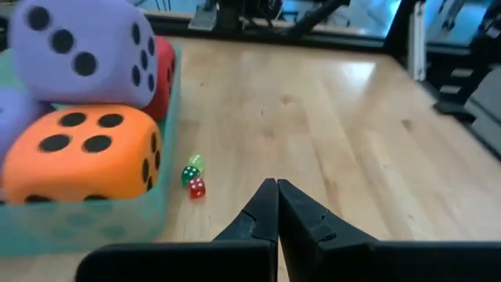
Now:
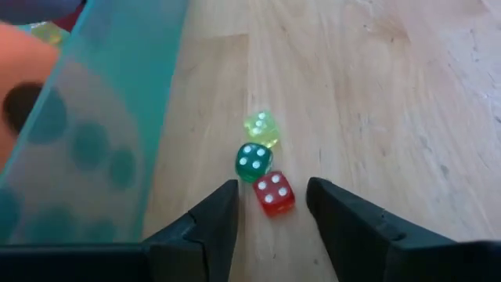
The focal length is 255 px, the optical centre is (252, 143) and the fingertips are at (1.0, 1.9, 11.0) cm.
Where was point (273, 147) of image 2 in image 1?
[200, 171]
